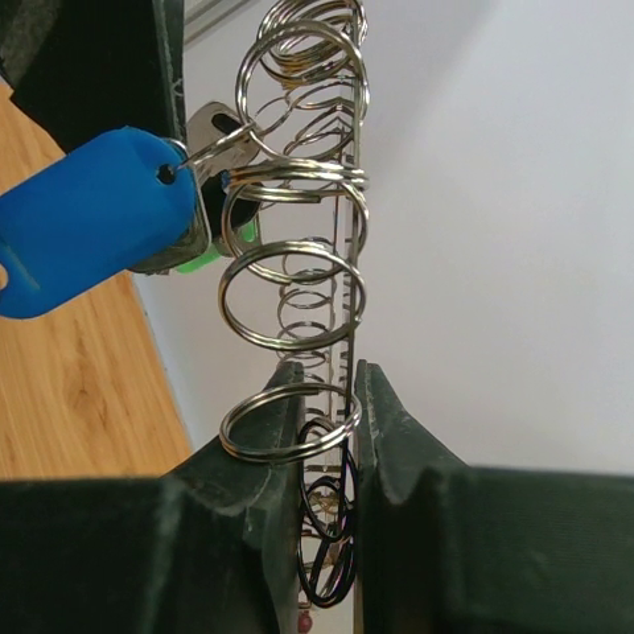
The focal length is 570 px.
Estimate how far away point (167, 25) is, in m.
0.12
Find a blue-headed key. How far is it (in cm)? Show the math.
Location: (101, 210)
Edge pixels: (0, 263), (173, 169)
Size in the image = sqrt((173 - 0)^2 + (263 - 169)^2) = 197 px
Real size: about 3.2 cm
Distance = focal length * real size / size in the image = 570 * 3.2 / 197 = 9.3 cm
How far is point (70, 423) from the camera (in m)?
0.56
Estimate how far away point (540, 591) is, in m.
0.03
